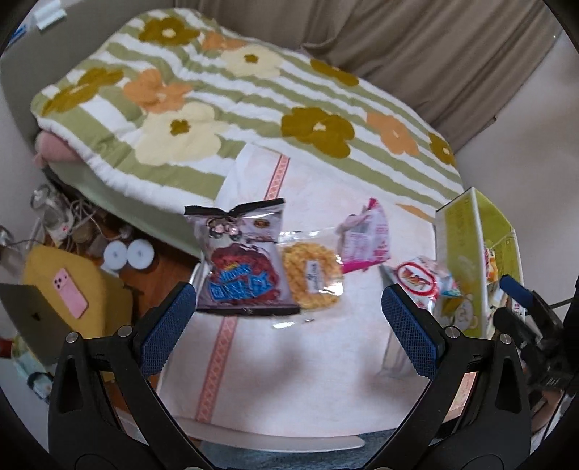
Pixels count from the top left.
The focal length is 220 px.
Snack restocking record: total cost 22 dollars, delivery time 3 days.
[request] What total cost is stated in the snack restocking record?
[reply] The stated total cost is 22 dollars.
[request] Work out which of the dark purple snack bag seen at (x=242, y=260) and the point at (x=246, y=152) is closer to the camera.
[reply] the dark purple snack bag seen at (x=242, y=260)
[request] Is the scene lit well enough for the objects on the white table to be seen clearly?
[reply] Yes, the scene is bright enough for the objects on the white table to be seen clearly.
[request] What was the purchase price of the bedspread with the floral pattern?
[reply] The purchase price of the bedspread cannot be determined from the photo.
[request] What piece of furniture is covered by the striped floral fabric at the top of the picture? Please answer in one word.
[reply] Bed
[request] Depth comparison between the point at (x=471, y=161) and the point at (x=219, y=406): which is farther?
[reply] the point at (x=471, y=161)
